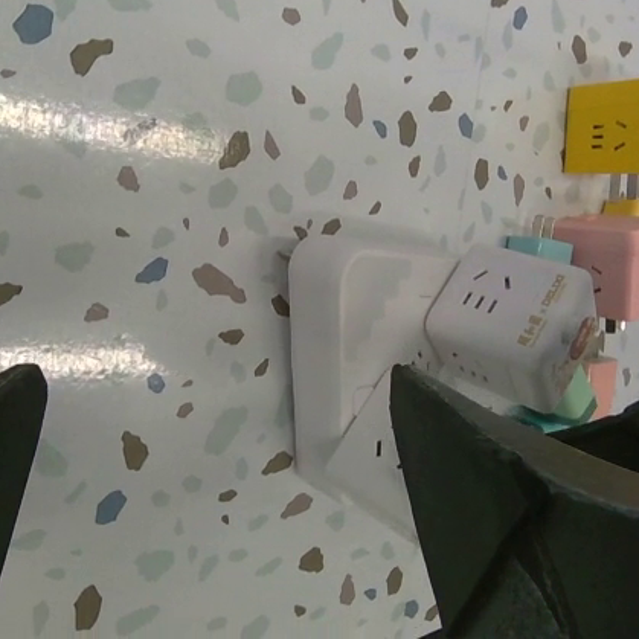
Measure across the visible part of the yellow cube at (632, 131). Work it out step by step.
True size ≈ 5.8 cm
Edges: (632, 80), (632, 174)
Apparent size = 174 - 80 = 94 px
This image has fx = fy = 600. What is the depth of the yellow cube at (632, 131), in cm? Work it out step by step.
Depth = focal length × true size / apparent size = 600 × 5.8 / 94 = 37.0 cm
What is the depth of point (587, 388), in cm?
39.0
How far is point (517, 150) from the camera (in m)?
0.379
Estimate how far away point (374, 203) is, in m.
0.316
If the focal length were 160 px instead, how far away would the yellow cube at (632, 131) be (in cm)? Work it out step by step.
Depth = focal length × true size / apparent size = 160 × 5.8 / 94 = 9.9 cm
